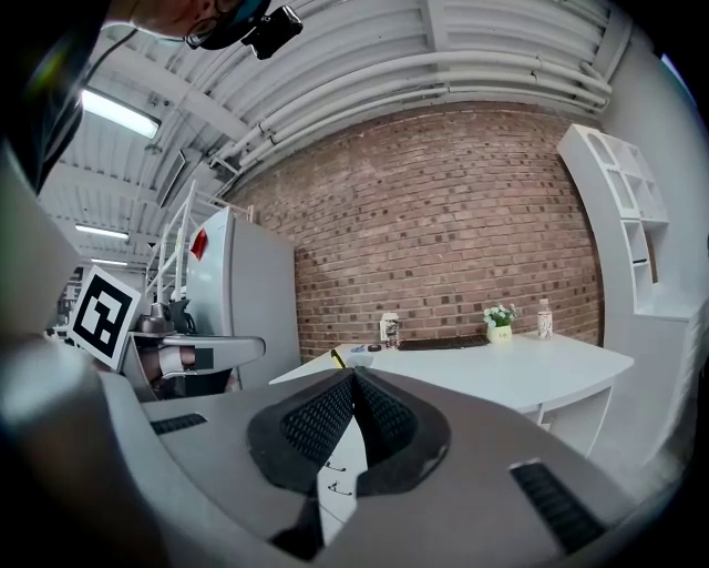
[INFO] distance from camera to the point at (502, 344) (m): 0.58
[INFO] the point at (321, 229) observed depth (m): 1.16
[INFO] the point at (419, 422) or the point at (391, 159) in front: point at (419, 422)
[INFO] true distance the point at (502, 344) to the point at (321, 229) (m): 1.26
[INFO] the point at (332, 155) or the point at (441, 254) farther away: point at (332, 155)
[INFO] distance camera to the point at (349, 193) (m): 1.10
